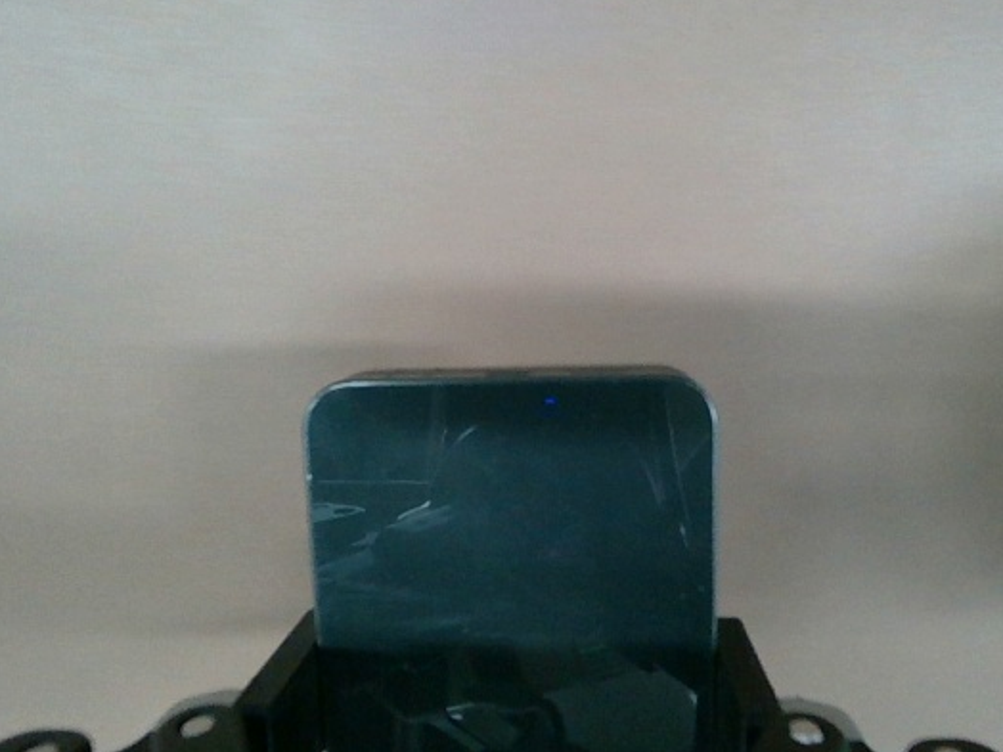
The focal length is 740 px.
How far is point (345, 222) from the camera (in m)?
0.198
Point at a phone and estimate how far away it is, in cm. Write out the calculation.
Location: (512, 523)
Edges: (317, 593), (713, 587)
Size in pixels = √((713 - 317)² + (593 - 587)²) = 396 px
Physical size ≈ 7.2 cm
Depth = focal length × physical size / size in pixels = 740 × 7.2 / 396 = 13.5 cm
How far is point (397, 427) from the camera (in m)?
0.131
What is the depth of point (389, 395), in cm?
13.1
